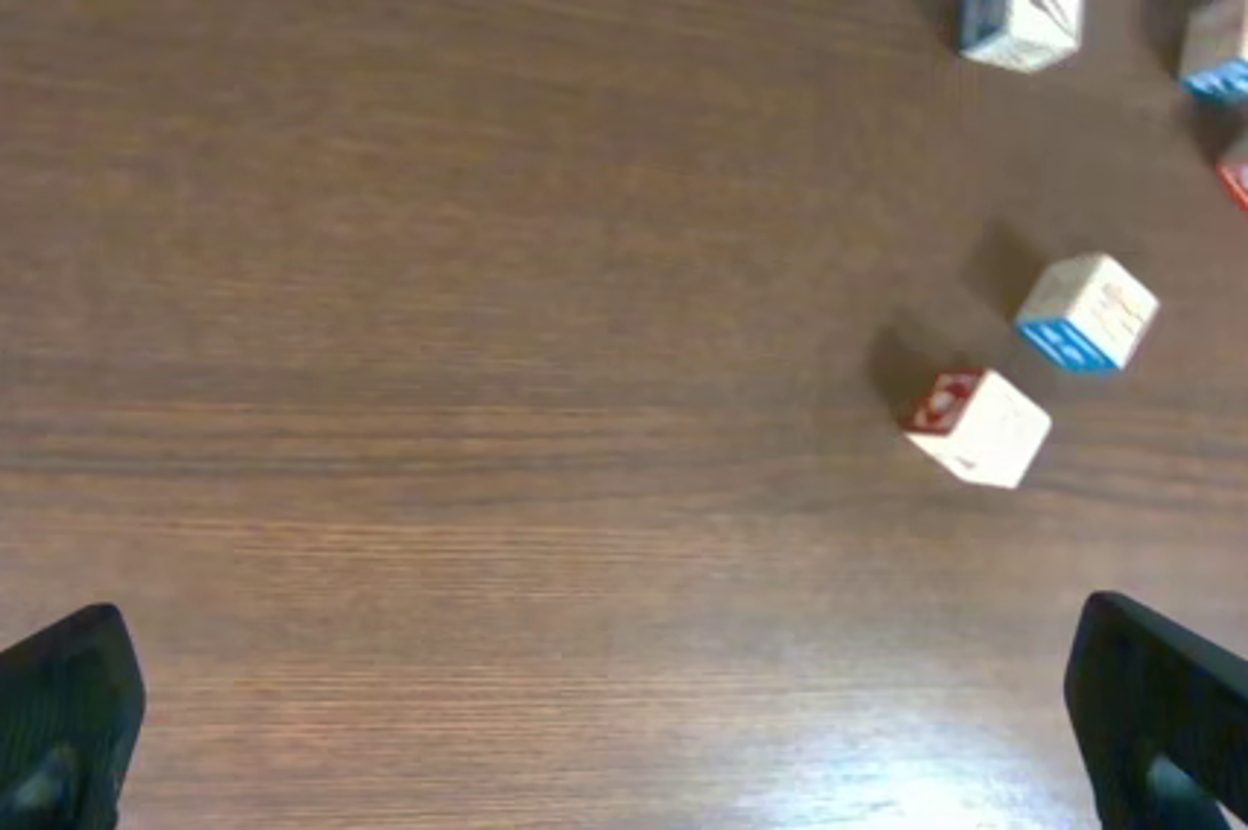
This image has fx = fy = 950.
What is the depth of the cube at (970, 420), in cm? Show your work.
Actual span ≈ 4.0 cm
Opposite edges: (933, 391), (1028, 464)
Span in pixels = sqrt((1028 - 933)^2 + (464 - 391)^2) = 120 px
Depth = focal length * actual span / span in pixels = 950 * 4.0 / 120 = 31.7 cm
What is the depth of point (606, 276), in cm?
32.7
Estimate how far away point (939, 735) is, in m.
0.344
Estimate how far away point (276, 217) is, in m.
0.302
